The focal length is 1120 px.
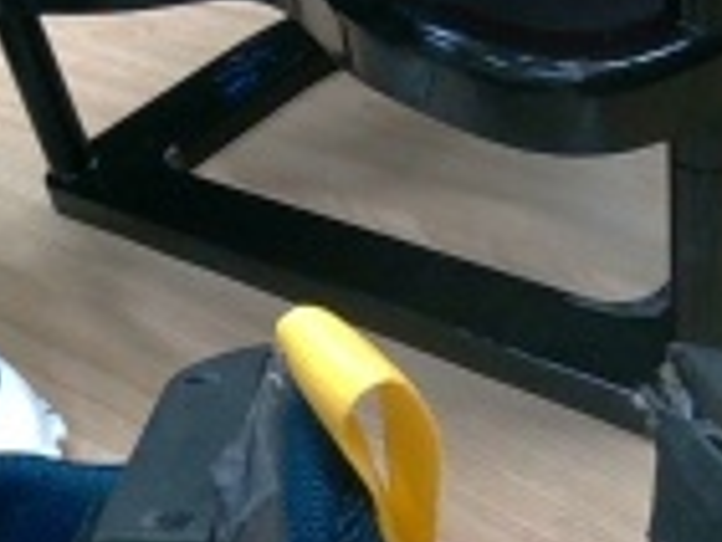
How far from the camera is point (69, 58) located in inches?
20.66

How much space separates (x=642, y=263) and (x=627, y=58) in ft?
0.405

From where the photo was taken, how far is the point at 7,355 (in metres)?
0.348

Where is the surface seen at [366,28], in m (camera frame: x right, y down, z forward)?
(0.001, -0.051, 0.242)

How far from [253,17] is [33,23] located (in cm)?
15.9

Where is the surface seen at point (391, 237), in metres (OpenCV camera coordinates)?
(0.009, -0.009, 0.337)

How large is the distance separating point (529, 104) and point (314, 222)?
0.144 m

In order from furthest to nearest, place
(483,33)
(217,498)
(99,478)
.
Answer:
(483,33), (99,478), (217,498)

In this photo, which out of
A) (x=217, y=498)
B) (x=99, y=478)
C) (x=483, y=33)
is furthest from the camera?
(x=483, y=33)

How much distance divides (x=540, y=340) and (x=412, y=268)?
50 mm

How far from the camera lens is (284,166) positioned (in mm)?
407

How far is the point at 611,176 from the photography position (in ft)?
1.185

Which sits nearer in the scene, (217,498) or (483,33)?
(217,498)

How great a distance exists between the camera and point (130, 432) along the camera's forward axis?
1.010ft

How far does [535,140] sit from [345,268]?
0.118 meters

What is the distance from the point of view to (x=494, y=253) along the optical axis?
1.121 feet

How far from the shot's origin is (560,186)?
1.188 feet

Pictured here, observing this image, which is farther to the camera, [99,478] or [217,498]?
[99,478]

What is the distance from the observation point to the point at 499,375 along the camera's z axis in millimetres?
294

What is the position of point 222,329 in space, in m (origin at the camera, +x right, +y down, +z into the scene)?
(-0.042, 0.018, 0.337)

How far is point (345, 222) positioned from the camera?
0.372 metres

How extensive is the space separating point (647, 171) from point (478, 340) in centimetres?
10.2
